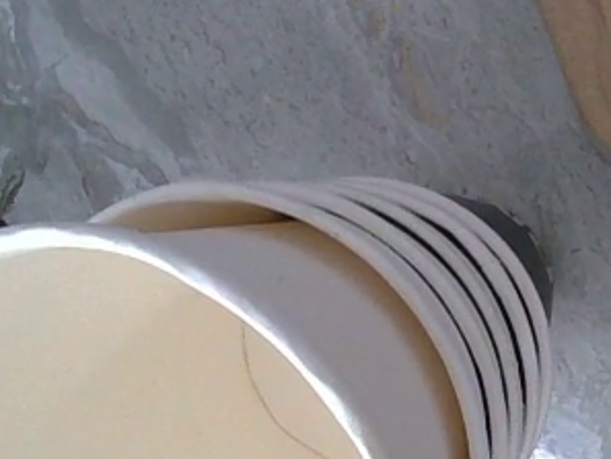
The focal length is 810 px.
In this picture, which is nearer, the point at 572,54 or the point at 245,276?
the point at 245,276

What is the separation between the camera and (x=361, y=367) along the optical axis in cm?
9.3

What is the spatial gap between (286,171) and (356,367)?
22.5cm

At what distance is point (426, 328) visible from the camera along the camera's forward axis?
0.401 ft

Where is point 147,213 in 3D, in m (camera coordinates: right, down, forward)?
(-0.024, -0.002, 0.129)

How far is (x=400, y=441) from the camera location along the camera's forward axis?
0.294 feet

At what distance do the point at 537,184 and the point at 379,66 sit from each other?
0.072 meters

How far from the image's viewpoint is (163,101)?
1.085 feet

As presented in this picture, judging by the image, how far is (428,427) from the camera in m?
0.103

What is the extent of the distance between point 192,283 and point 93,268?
0.042 meters

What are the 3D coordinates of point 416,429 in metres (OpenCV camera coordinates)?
(0.014, 0.025, 0.098)

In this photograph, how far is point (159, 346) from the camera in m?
0.159

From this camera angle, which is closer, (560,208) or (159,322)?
(159,322)

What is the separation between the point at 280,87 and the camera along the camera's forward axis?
310mm

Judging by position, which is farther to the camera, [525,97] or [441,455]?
[525,97]

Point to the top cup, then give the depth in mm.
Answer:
(95, 445), 148 mm

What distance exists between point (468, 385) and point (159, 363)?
6.6cm

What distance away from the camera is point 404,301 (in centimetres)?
12.4
